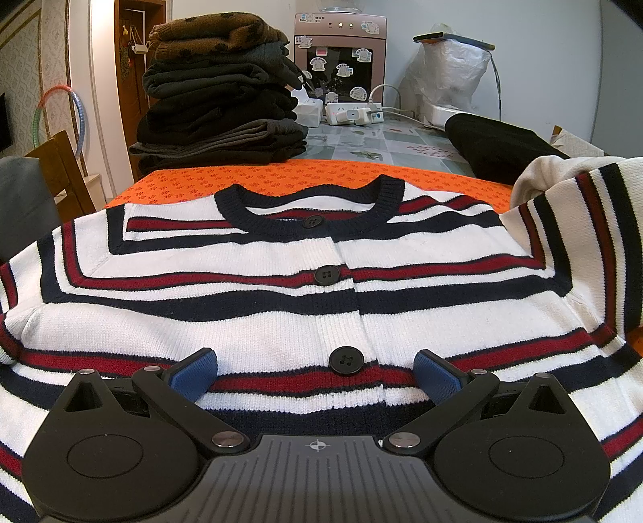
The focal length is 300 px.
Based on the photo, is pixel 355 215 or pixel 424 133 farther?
pixel 424 133

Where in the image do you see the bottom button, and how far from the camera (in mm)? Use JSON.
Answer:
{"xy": [347, 361], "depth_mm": 147}

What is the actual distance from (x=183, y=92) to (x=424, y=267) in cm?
41.4

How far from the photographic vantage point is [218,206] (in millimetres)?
283

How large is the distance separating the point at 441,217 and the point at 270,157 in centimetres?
26.5

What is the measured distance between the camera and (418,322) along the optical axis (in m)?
0.173

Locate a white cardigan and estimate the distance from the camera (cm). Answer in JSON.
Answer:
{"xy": [281, 322], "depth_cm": 16.9}

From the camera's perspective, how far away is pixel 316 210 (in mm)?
277

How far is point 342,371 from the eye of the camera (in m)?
0.142

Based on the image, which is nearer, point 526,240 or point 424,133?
point 526,240

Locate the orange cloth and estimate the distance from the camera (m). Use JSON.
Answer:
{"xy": [281, 181], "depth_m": 0.366}

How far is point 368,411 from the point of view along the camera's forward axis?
0.127 meters

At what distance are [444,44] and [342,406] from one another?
82.2cm

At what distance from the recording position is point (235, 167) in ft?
1.367

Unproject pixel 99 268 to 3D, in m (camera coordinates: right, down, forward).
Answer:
(-0.185, -0.011, 0.206)

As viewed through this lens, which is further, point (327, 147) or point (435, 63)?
point (435, 63)

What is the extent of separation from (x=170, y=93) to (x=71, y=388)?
0.450 m

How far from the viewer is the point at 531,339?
160 mm

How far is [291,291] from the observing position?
7.50 inches

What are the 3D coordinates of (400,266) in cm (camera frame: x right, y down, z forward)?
(6.0, -1.1, 21.7)
